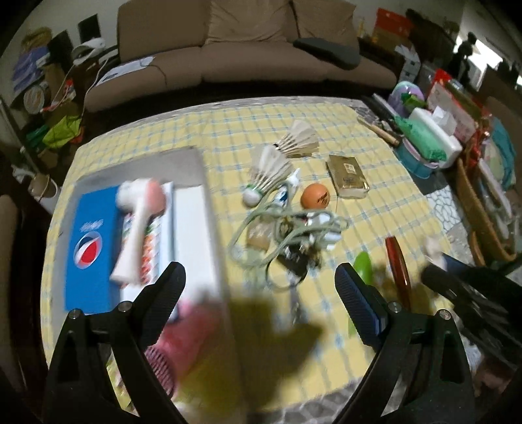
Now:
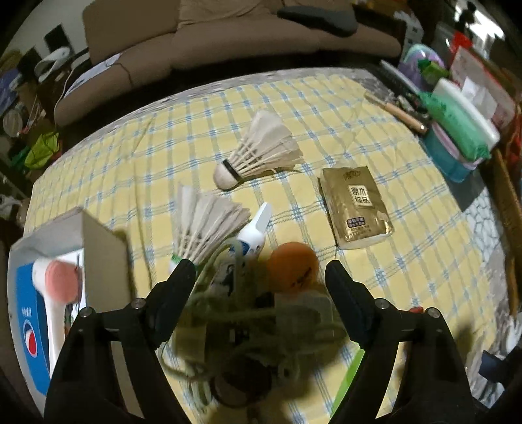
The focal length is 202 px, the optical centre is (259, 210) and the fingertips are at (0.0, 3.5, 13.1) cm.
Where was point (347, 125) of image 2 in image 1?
[343, 136]
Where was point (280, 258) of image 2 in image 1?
[311, 188]
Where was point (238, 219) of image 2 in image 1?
[289, 169]
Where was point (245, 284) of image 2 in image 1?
[291, 203]
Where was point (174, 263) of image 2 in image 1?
[250, 189]
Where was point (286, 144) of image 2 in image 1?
[311, 138]
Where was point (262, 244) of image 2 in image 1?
[297, 187]
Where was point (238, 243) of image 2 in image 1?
[288, 182]
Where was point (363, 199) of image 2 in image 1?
[352, 170]
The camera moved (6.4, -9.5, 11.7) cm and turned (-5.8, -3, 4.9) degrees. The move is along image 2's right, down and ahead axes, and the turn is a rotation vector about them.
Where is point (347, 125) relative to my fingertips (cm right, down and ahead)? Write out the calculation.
Same point in image 1: (343, 136)
Lens distortion: too large to triangulate
Estimated depth ~ 23.8 cm
Right of the camera ~ 11.9 cm
Down from the camera ~ -11.6 cm
Offset = (right, down, depth) - fingertips = (11.9, -11.6, 23.8) - (0.0, 3.5, 13.1) = (11.9, -15.1, 10.7) cm
Between the fingers? no
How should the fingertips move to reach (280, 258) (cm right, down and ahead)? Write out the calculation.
Same point in image 1: (311, 188)
Lens distortion: small
Without the rotation = (311, 188) rotated by (5.8, 3, -4.9) degrees = (320, 162)
Shift in y = 162 - 258 = -96 px
Pixels from centre = 162 - 210 = -48 px
Depth = (focal length * move down - pixels from centre * move ahead) / shift = (202 * (-9.5) - (-48) * 11.7) / (-96) = (-1919 - (-561.6)) / (-96) = -1357.4 / (-96) = 14.1 cm
Right of the camera = (x - centre x) * depth / focal length = (280 - 259) * 14.1 / 202 = 1.5 cm
Down from the camera = (y - centre y) * depth / focal length = (258 - 210) * 14.1 / 202 = 3.4 cm
Offset = (right, down, depth) - fingertips = (1.5, 3.4, 14.1) - (0.0, 3.5, 13.1) = (1.5, -0.1, 1.0) cm
Between the fingers? maybe
